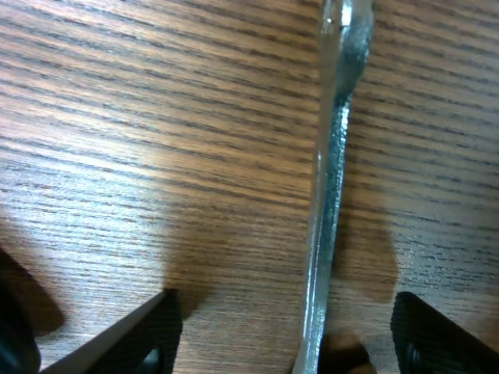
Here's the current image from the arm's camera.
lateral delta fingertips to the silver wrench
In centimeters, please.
It comes to 1.2 cm right.
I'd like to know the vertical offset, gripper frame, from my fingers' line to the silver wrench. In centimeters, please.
Estimate: 7.3 cm up.
